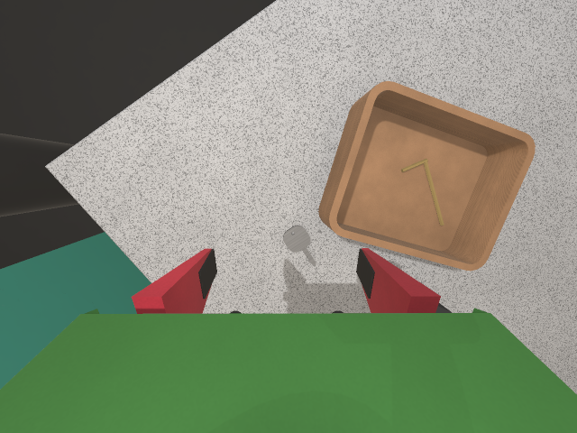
Input: Of the tray seen at x=403, y=202 and the surface at x=7, y=62, is the latter farther from the camera?
Output: Yes.
Input: Tell me how far into the scene the surface at x=178, y=107 sits, measured from the camera. Give it in millimeters. Answer in a sentence.
Output: In this image, the depth of the surface at x=178, y=107 is roughly 226 millimeters.
Input: Estimate how far from the lens the hex key seen at x=430, y=184 is. Give it in millimeters. Answer in a sentence.
Output: The hex key seen at x=430, y=184 appears at a camera distance of 258 millimeters.
Input: Give me the direct distance from the surface at x=528, y=133 to the hex key seen at x=430, y=184. Give it in millimeters. Answer in a sentence.
Output: The vector from the surface at x=528, y=133 to the hex key seen at x=430, y=184 has a length of 132 millimeters.
Input: the depth at the surface at x=307, y=248? Give it in millimeters. Tell me briefly.
Output: The surface at x=307, y=248 is at a depth of 265 millimeters.
Input: How far back from the lens is the surface at x=464, y=134? Give it in millimeters. Answer in a sentence.
Output: The camera's distance to the surface at x=464, y=134 comes out to 243 millimeters.
